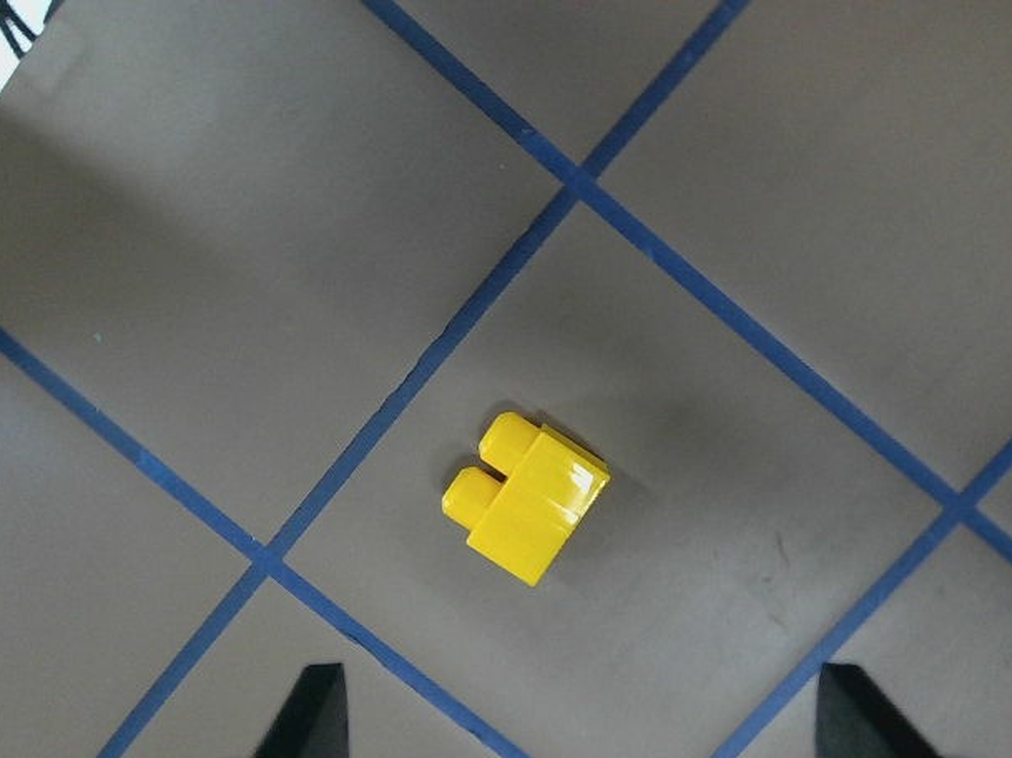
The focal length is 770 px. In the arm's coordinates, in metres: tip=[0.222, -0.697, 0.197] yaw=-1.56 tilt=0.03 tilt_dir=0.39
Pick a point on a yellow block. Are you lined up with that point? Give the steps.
Yellow block: pixel (519, 519)
Going straight down, the gripper lands at: (562, 496)
Error right in the picture ~ -0.020 m
Error up in the picture ~ -0.010 m
Picture right, in the arm's axes = (cos(yaw), sin(yaw)) = (cos(-1.56), sin(-1.56)) = (0.011, -1.000)
Picture up, in the arm's axes = (-sin(yaw), cos(yaw)) = (1.000, 0.011)
Move = error right * picture right + error up * picture up = -0.020 * (0.011, -1.000) + (-0.010) * (1.000, 0.011) = (-0.010, 0.020) m
Target = tip + move = (0.222, -0.697) + (-0.010, 0.020) = (0.212, -0.677) m
Length of the move = sqrt((-0.010)**2 + 0.020**2) = 0.022 m
Lined up (within 0.02 m)? 0.022 >= 0.02, so no
